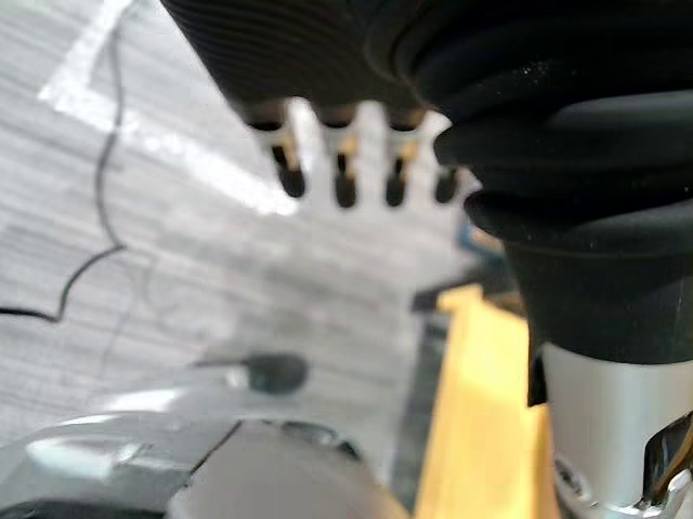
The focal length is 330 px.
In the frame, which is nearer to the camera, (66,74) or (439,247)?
(66,74)

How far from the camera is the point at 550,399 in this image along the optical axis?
0.08 metres

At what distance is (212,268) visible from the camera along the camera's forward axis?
0.54 meters

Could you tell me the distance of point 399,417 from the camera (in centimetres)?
60.8

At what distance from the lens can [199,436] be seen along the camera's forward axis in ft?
0.53

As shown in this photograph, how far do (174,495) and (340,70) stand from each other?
149mm

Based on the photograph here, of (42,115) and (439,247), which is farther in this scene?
(439,247)

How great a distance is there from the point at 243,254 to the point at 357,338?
255mm

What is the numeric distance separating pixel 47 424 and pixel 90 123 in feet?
1.42

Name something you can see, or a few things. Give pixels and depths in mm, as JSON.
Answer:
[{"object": "grey floor", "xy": [162, 282], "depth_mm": 503}]

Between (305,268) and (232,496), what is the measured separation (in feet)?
1.62

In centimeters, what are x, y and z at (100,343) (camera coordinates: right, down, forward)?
(-36.0, 10.5, 45.8)

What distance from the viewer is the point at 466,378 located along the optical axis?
447mm

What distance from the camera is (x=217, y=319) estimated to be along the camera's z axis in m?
0.52

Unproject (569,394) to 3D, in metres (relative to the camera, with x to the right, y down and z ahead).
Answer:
(0.048, 0.028, 0.074)

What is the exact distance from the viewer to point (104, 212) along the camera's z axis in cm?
49.0

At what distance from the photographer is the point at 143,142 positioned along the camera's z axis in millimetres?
529

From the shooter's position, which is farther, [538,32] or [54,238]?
[54,238]
